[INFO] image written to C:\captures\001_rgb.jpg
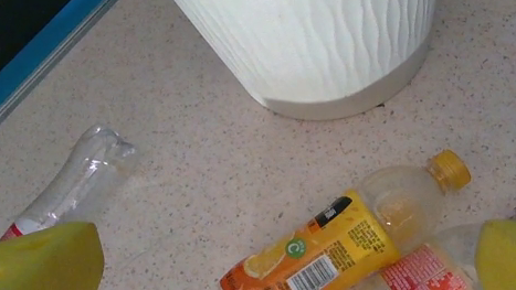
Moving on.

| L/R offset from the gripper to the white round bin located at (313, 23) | Right 1.9 centimetres |
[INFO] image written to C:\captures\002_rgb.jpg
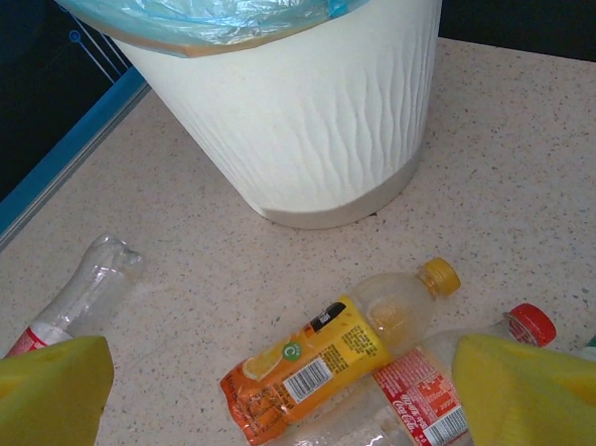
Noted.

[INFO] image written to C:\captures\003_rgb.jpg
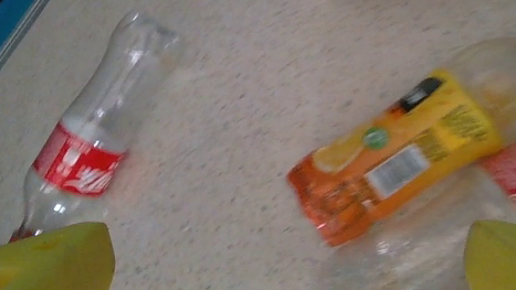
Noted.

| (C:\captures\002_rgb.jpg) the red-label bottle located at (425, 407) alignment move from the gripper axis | Right 9.5 centimetres; down 15.5 centimetres |
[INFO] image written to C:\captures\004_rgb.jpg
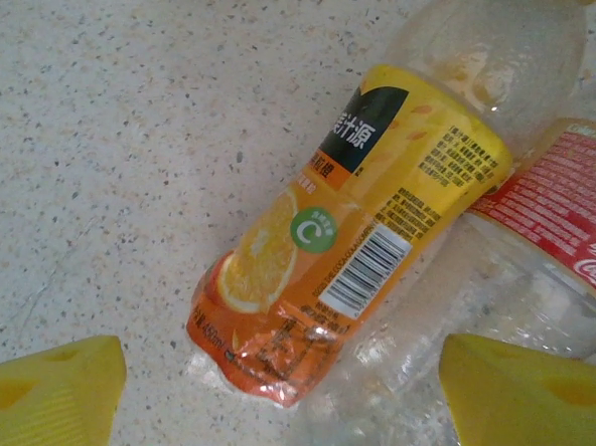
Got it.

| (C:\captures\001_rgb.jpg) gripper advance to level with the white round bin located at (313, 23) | 21.1 centimetres |
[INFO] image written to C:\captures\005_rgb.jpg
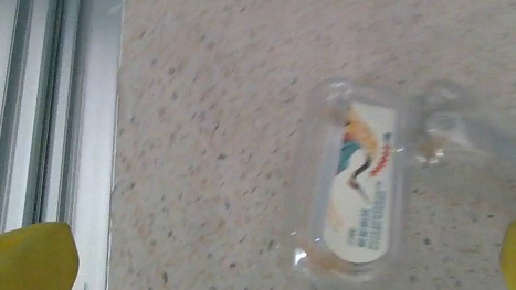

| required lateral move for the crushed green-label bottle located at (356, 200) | Right |
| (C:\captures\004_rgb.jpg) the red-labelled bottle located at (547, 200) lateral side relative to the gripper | Right |
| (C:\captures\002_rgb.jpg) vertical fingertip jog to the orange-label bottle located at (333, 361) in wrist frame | Down 15.6 centimetres |
